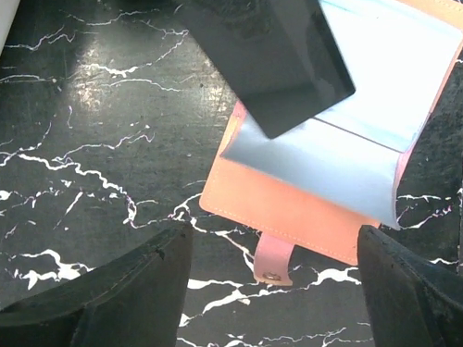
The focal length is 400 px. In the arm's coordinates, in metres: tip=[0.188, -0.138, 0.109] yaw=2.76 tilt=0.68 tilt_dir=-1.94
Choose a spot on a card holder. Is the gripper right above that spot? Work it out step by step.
Card holder: at (304, 184)
Going straight down, the gripper lands at: (276, 186)
Error right in the image: about 0.016 m
Error up in the image: about 0.002 m
Image right, in the arm's axes = (cos(yaw), sin(yaw)) = (cos(2.76), sin(2.76)) = (-0.928, 0.372)
Image up, in the arm's axes = (-sin(yaw), cos(yaw)) = (-0.372, -0.928)
Move = error right * image right + error up * image up = 0.016 * (-0.928, 0.372) + 0.002 * (-0.372, -0.928) = (-0.016, 0.004) m
Goal = tip + move = (0.188, -0.138) + (-0.016, 0.004) = (0.172, -0.134) m
Distance to move = sqrt((-0.016)^2 + 0.004^2) = 0.016 m
Lined up (within 0.02 m)? 0.016 < 0.02, so yes
